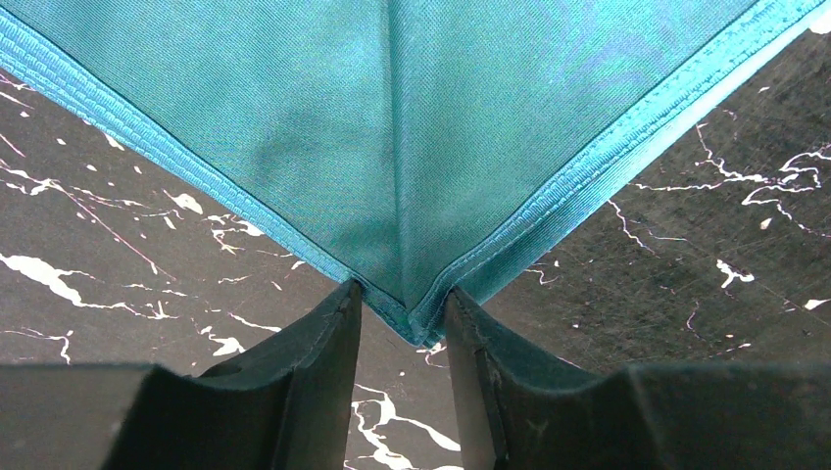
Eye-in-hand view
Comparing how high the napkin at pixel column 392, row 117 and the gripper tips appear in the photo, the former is higher.
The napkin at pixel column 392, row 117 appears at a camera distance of 0.119 meters.
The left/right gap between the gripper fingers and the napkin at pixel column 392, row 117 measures 0.002 meters left.
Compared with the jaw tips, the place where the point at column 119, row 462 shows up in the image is lower.
